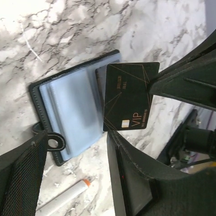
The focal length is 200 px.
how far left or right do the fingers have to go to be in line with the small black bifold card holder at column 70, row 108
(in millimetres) left by 12 mm
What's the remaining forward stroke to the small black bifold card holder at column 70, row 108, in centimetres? about 6.5 cm
